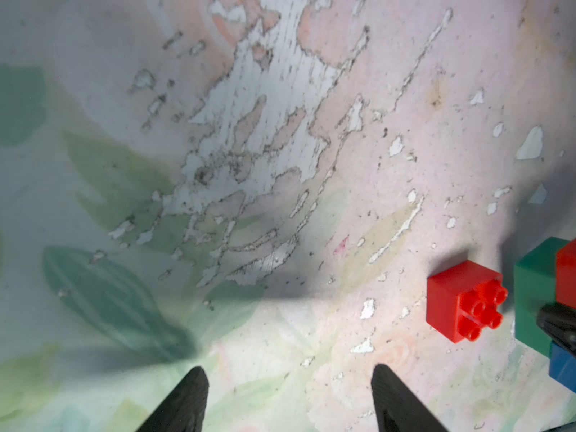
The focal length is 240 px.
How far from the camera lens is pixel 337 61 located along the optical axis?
0.090 meters

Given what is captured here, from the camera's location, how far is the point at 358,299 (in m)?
0.123

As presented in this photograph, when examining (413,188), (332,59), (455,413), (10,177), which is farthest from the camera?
(455,413)

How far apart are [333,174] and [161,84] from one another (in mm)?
66

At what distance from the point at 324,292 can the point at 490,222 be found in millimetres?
109

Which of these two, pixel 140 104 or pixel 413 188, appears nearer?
pixel 140 104

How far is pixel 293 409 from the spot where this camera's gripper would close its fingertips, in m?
0.056

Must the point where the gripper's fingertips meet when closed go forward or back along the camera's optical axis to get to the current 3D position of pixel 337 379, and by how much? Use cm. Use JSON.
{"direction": "forward", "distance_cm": 4.0}

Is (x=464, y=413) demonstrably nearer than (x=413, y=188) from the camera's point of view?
No

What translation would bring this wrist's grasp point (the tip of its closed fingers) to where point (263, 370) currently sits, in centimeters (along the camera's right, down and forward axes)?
(-1.2, 1.4, 2.2)

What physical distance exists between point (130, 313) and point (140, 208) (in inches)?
1.48

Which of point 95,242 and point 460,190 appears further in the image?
point 460,190

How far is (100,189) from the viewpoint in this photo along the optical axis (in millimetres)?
76

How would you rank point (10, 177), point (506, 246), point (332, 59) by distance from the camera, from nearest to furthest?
1. point (10, 177)
2. point (332, 59)
3. point (506, 246)

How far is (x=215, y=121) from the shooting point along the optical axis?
0.082 meters

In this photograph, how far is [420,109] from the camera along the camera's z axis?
0.107 meters

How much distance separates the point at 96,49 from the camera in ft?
0.225

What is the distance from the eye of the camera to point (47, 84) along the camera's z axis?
0.067 m

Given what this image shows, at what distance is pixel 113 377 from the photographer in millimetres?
91

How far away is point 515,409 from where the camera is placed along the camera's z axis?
23.0 centimetres

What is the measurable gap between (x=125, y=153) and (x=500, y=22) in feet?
0.514

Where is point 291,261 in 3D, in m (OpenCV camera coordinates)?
(0.002, 0.019, 0.104)

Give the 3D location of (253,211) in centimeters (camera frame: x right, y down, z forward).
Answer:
(-1.3, -0.1, 9.4)

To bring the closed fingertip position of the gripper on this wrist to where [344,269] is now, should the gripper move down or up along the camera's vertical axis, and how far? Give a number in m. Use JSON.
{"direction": "up", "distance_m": 0.032}

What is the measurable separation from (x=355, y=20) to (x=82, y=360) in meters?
0.151

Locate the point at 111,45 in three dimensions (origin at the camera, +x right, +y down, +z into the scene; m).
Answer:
(-0.048, -0.044, 0.070)
